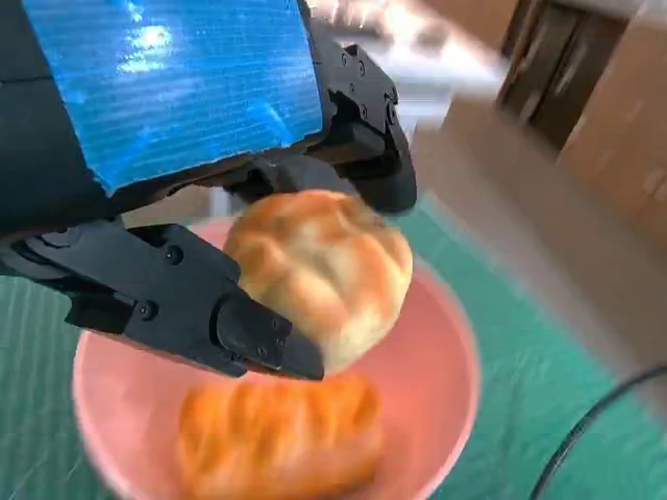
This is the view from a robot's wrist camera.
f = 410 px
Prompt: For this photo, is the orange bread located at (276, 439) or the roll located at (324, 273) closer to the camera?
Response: the roll

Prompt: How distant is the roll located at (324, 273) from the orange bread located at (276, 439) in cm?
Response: 10.0cm

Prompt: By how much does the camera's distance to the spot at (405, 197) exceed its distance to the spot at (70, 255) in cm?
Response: 9.5cm

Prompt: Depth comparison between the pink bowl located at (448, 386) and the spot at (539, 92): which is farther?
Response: the spot at (539, 92)

